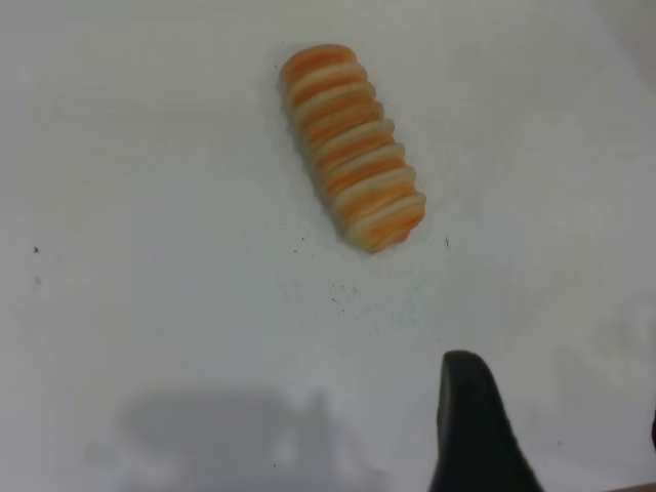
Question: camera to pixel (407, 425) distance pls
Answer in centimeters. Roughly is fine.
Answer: Estimated at 41cm.

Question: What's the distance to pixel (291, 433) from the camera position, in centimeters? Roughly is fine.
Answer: Roughly 40cm.

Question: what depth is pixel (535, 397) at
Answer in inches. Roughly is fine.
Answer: 17in, roughly.

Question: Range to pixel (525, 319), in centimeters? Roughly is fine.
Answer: Looks like 44cm.

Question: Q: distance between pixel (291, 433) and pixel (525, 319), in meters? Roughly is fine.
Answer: I get 0.18m.

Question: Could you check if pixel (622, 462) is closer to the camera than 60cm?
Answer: Yep.

